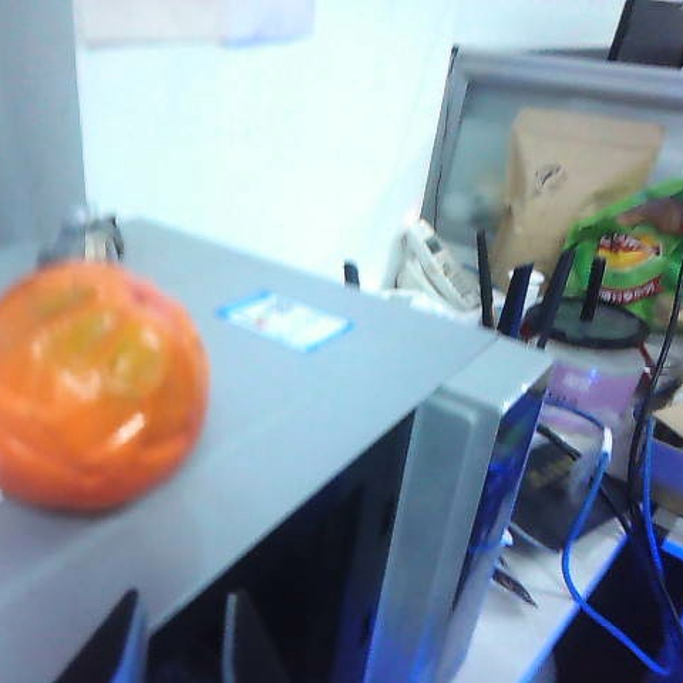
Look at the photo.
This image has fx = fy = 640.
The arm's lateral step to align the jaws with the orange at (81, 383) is 1.4 inches to the left.
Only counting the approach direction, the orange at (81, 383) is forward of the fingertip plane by 3.2 inches.
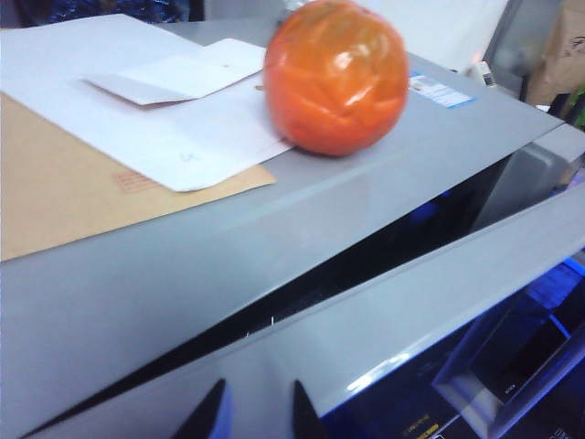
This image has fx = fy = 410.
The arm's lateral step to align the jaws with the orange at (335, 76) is 0.9 inches to the right.
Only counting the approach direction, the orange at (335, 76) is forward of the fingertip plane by 5.1 inches.
